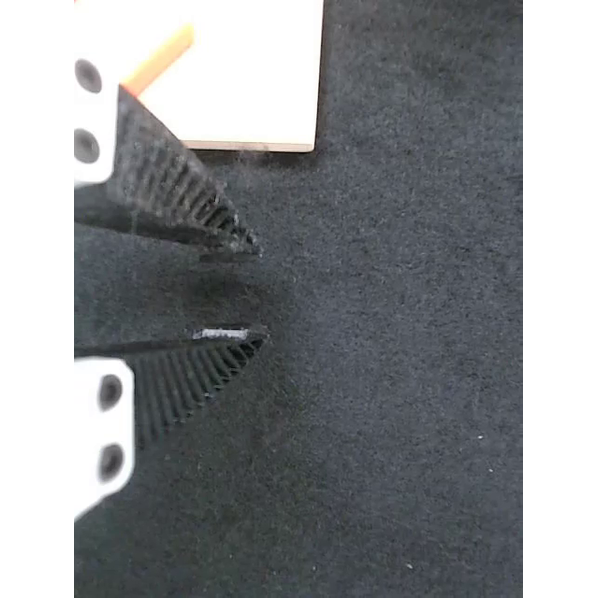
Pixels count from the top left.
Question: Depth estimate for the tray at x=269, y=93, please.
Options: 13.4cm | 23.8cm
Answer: 13.4cm

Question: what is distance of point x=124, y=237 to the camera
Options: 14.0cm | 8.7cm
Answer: 14.0cm

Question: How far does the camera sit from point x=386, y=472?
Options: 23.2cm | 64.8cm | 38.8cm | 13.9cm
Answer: 13.9cm

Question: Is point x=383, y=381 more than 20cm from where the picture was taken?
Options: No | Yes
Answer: No

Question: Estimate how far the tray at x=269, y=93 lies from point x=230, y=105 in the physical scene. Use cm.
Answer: 1.3cm.

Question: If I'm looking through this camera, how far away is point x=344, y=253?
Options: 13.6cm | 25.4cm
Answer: 13.6cm

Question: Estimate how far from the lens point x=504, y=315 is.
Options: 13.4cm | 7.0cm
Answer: 13.4cm

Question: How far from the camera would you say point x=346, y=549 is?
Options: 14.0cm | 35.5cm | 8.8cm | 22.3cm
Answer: 14.0cm

